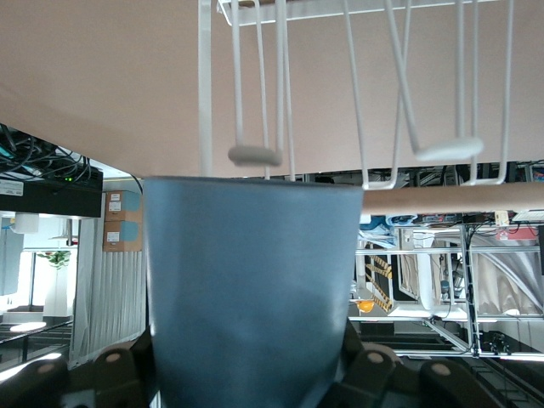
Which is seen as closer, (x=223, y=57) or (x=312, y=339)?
(x=312, y=339)

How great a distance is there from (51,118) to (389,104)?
48.9 cm

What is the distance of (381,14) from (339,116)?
21.9cm

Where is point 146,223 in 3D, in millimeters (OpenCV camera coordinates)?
(-41, 5, 105)

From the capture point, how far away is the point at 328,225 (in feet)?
0.305

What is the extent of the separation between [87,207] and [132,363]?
2.671ft

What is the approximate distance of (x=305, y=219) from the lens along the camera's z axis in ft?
0.291

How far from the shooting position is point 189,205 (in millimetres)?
88

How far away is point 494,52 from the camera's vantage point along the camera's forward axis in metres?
0.337

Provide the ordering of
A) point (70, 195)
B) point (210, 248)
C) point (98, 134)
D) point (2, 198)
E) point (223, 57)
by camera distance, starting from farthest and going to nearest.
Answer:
point (70, 195) > point (2, 198) > point (98, 134) > point (223, 57) > point (210, 248)

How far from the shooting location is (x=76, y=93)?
1.335 ft

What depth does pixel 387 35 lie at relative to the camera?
1.008ft

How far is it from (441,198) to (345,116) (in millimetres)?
360

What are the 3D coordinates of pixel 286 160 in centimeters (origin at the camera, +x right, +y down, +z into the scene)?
(2.7, -10.7, 74.2)

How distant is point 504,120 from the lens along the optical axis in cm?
49.9

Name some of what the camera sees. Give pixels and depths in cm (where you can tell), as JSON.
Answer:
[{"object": "cup", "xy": [251, 290], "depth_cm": 9.0}, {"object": "looped prong", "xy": [256, 155]}]

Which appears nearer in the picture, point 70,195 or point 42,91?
point 42,91

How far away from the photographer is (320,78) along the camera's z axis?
38.3 centimetres
